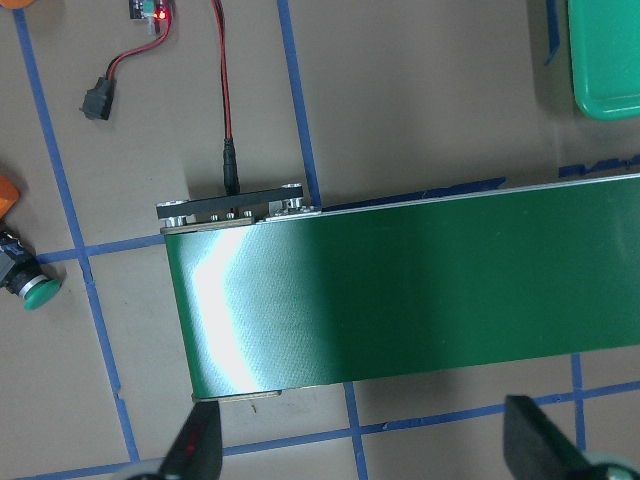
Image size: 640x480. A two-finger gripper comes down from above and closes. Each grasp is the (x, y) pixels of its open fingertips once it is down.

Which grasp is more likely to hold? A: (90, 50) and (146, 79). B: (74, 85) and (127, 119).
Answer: B

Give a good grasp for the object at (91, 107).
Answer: [[80, 91], [122, 108]]

